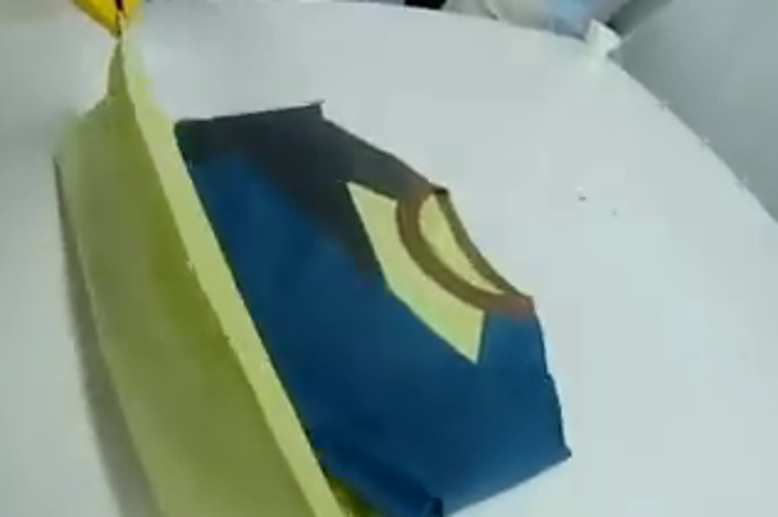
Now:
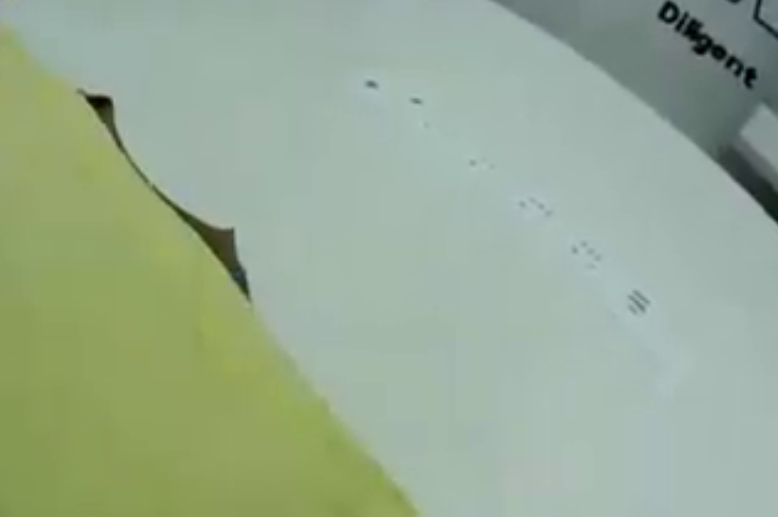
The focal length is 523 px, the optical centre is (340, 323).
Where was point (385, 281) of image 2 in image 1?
[597, 334]
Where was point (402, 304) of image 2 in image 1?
[605, 347]
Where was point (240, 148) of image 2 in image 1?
[523, 240]
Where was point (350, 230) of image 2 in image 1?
[581, 302]
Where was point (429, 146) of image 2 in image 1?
[617, 250]
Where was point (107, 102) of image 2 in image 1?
[446, 192]
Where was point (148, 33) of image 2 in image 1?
[444, 129]
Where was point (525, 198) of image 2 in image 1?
[667, 291]
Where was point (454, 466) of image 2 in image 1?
[623, 428]
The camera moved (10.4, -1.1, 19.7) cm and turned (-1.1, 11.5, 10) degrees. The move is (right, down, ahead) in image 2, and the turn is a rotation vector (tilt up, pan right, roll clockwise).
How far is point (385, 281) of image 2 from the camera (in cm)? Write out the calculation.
In image 1: (597, 334)
Lens distortion: too large to triangulate
Estimated depth: about 21.8 cm
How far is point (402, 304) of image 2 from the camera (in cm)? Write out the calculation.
In image 1: (605, 347)
Lens distortion: too large to triangulate
Estimated depth: about 21.2 cm
